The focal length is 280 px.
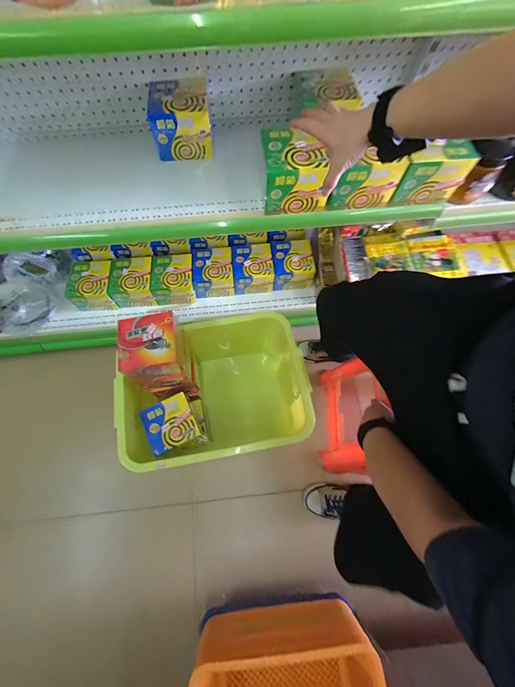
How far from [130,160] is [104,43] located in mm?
536

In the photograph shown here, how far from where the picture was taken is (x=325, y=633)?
0.595m

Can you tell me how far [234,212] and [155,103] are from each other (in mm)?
301

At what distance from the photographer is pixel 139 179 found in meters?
0.860

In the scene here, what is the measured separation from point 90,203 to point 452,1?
3.086ft

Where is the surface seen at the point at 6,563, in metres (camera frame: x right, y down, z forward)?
(-0.974, 0.848, 1.060)

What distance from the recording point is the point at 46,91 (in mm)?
632

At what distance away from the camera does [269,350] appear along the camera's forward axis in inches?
40.35

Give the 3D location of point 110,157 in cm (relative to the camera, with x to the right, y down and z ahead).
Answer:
(-43.0, -54.5, 78.9)

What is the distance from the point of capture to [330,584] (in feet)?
2.858

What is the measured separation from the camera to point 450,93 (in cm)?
30.3

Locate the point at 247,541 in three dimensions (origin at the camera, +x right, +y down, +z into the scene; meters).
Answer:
(-0.036, 0.663, 0.948)

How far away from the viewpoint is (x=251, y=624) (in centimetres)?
64.4

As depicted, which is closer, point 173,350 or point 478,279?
point 478,279

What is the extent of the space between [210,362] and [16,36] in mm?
852

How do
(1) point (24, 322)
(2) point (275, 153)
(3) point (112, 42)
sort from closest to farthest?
1. (3) point (112, 42)
2. (2) point (275, 153)
3. (1) point (24, 322)

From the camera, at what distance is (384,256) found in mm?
980

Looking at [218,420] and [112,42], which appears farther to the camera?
[218,420]

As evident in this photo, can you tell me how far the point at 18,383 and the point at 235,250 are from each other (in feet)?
4.862

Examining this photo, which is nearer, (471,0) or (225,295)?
(471,0)

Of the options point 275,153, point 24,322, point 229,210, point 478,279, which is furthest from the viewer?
point 24,322

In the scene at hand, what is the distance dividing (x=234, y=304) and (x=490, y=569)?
0.865m

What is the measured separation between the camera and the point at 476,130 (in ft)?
1.034
